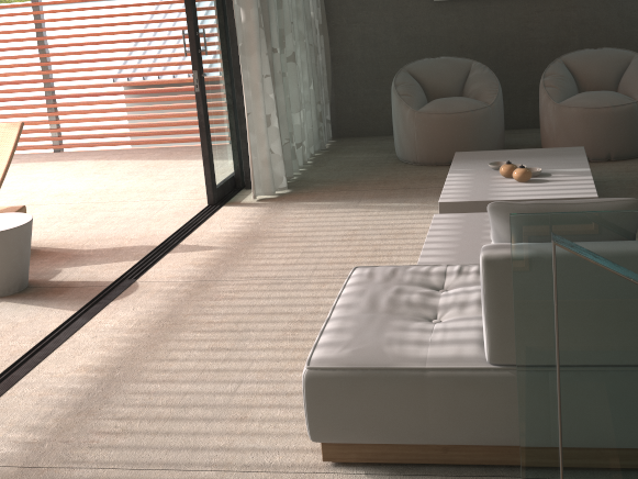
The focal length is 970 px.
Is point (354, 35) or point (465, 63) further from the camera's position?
point (354, 35)

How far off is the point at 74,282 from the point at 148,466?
94.9 inches

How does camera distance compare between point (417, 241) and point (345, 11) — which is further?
point (345, 11)

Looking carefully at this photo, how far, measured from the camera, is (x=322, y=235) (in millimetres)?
6062

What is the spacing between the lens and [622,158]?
7.34 metres

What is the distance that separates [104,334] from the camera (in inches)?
186

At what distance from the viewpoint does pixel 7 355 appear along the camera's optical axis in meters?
4.64

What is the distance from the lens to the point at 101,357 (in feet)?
14.6

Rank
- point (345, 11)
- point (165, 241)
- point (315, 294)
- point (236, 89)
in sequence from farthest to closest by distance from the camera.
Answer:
point (345, 11), point (236, 89), point (165, 241), point (315, 294)

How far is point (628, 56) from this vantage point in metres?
7.72

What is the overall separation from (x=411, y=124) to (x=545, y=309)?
528 centimetres

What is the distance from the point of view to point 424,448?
323cm

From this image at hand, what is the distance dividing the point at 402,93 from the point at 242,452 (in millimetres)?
4871

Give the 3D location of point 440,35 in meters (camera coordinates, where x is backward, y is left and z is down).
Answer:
(-8.85, -1.13, -1.88)

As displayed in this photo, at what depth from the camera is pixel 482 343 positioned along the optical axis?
3220 mm

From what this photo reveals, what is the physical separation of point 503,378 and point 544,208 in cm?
55

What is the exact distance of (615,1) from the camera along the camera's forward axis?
8.44m

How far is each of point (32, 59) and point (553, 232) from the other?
1581 cm

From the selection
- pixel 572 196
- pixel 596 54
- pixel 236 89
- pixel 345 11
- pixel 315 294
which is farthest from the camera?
pixel 345 11

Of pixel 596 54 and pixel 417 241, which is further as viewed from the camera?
pixel 596 54

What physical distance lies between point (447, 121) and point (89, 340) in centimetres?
384

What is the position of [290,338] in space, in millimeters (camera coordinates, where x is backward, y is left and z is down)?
(-4460, 129, 450)

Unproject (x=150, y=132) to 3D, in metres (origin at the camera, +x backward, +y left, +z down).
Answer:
(-9.80, 1.70, -1.09)
